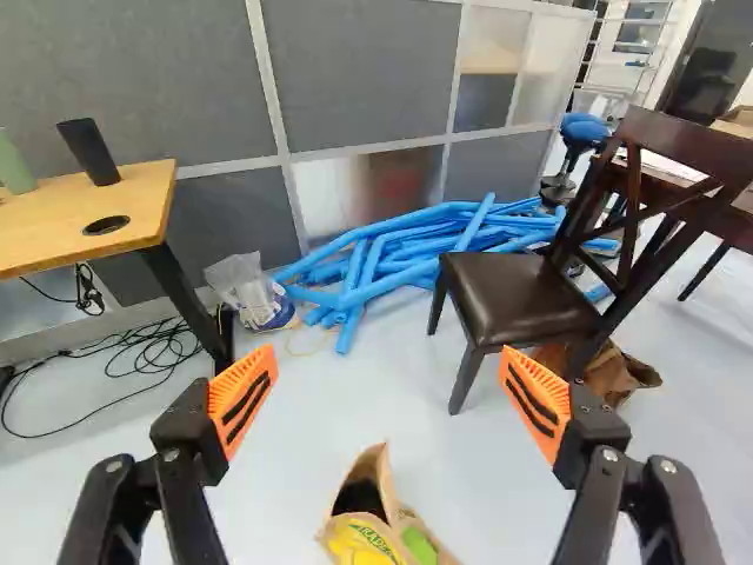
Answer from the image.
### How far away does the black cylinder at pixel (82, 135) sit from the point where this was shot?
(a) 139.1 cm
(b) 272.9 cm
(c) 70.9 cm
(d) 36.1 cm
(c)

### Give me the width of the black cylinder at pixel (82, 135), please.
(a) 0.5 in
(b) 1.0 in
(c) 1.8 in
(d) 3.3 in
(d)

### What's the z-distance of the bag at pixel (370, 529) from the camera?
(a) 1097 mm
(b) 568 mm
(b)

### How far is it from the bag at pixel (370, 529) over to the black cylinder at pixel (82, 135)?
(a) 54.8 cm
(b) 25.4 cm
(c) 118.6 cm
(c)

